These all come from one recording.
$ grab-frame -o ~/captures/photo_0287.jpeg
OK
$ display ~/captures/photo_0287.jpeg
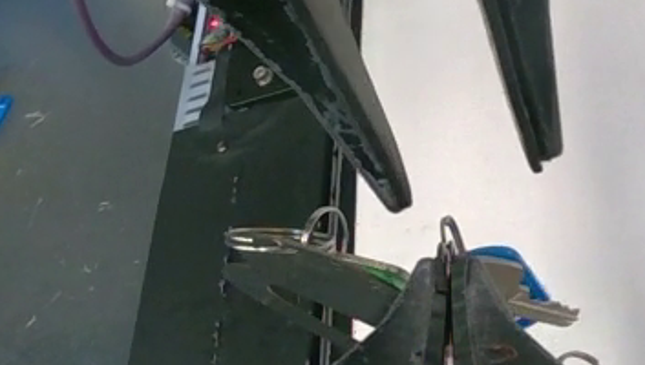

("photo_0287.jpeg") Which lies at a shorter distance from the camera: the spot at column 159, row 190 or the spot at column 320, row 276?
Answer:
the spot at column 320, row 276
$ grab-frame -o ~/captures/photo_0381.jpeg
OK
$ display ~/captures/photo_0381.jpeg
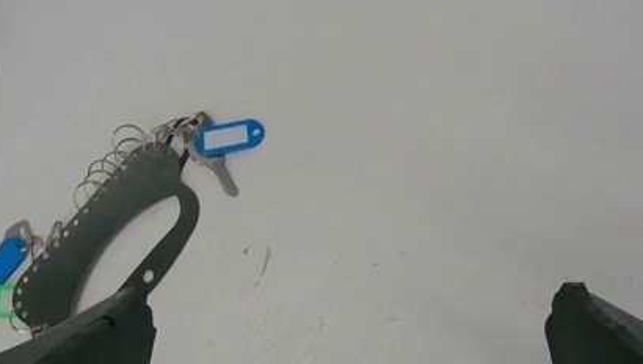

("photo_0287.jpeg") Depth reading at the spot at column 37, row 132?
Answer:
0.673 metres
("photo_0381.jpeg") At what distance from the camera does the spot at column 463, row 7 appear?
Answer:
0.455 metres
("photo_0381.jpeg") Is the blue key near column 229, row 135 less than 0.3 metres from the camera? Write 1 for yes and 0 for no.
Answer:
0
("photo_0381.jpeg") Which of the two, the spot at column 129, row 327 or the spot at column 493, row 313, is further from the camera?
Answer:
the spot at column 493, row 313
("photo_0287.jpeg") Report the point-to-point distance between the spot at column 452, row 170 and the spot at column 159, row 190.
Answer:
0.219 metres
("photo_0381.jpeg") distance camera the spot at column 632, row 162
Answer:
0.374 metres
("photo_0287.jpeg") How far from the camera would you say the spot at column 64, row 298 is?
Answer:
0.565 metres
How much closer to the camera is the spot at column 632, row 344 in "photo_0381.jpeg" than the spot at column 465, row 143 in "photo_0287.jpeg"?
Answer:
0.343 metres
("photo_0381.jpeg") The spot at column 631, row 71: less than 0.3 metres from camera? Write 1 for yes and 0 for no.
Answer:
0
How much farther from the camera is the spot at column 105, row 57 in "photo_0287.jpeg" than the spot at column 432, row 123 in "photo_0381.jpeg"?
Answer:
0.250 metres
